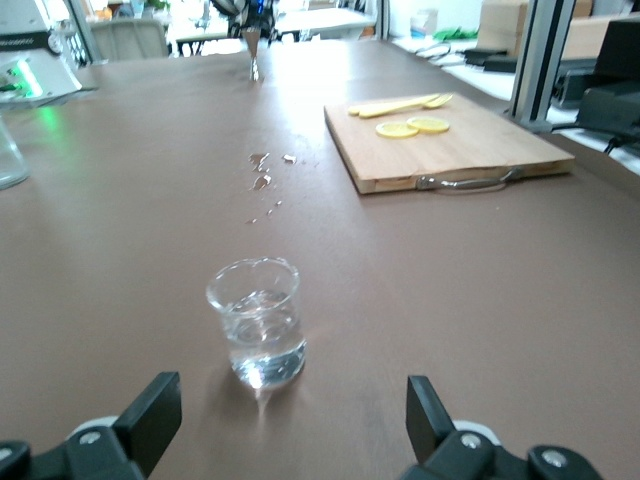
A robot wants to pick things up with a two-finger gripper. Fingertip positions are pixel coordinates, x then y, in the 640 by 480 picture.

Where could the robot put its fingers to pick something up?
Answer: [[198, 335], [320, 306]]

